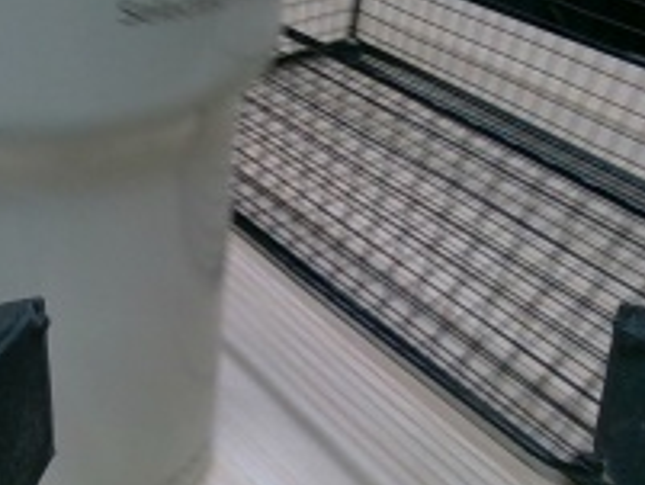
Question: Work out how far the spot at pixel (17, 454) is from the spot at pixel (473, 364).
(1) 0.978 metres (2) 0.464 metres (3) 0.220 metres
Answer: (3)

Question: Work out how far the spot at pixel (325, 101) is from the spot at pixel (636, 101).
(1) 0.457 metres (2) 0.955 metres (3) 0.218 metres (4) 0.104 metres
Answer: (3)

Question: Work out how far the spot at pixel (232, 11) is from the spot at pixel (393, 412).
(1) 0.174 metres (2) 0.099 metres (3) 0.032 metres (4) 0.057 metres
Answer: (1)

Question: the depth at the spot at pixel (325, 101)?
(1) 0.118 metres (2) 0.448 metres (3) 0.287 metres (4) 0.184 metres
Answer: (2)

Question: Okay, the spot at pixel (232, 11) versus the spot at pixel (636, 101): which one's closer to the camera?
(1) the spot at pixel (232, 11) (2) the spot at pixel (636, 101)
Answer: (1)

Question: I'd like the distance from the camera to the spot at pixel (17, 454).
(1) 0.039 metres (2) 0.019 metres (3) 0.009 metres (4) 0.080 metres
Answer: (4)

